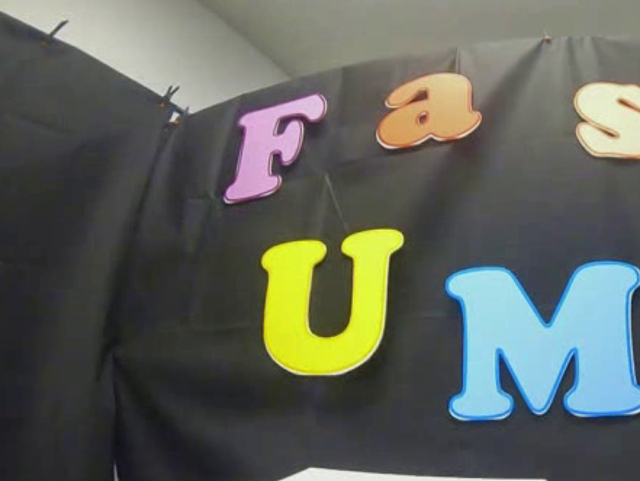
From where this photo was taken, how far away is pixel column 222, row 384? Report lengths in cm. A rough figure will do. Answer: About 97 centimetres.
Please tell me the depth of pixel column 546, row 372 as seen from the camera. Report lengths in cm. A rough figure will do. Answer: About 67 centimetres.
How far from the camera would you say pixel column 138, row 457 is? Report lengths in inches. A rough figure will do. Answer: About 40 inches.
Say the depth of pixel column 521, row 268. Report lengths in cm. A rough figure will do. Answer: About 76 centimetres.
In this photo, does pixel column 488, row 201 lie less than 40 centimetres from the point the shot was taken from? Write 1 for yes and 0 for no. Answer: 0
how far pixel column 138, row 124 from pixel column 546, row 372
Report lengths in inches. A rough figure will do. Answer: About 57 inches.
